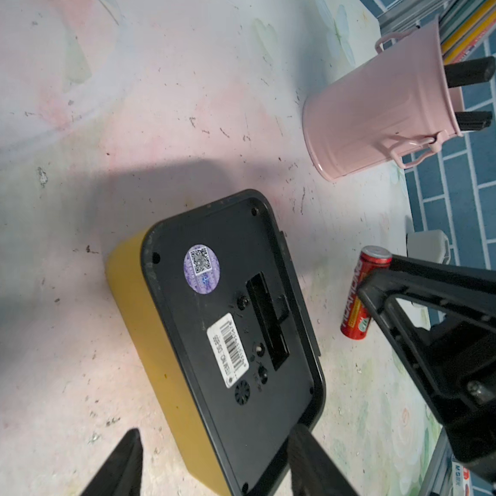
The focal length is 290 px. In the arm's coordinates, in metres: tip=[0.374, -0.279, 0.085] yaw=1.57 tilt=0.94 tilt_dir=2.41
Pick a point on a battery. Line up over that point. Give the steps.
Battery: pixel (358, 303)
Where the gripper would land: (124, 390)
Gap right in the image ≈ 0.079 m
Gap up in the image ≈ 0.040 m
Image right, in the arm's axes = (cos(yaw), sin(yaw)) = (cos(1.57), sin(1.57)) = (0.001, 1.000)
Image up, in the arm's axes = (-sin(yaw), cos(yaw)) = (-1.000, 0.001)
Move = gap right · image right + gap up · image up = 0.079 · (0.001, 1.000) + 0.040 · (-1.000, 0.001) = (-0.040, 0.079) m
Target = tip + move = (0.374, -0.279) + (-0.040, 0.079) = (0.334, -0.200) m
Distance to move = √((-0.040)² + 0.079²) = 0.089 m
Lined up before moving (within 0.02 m)? 0.089 ≥ 0.02, so no
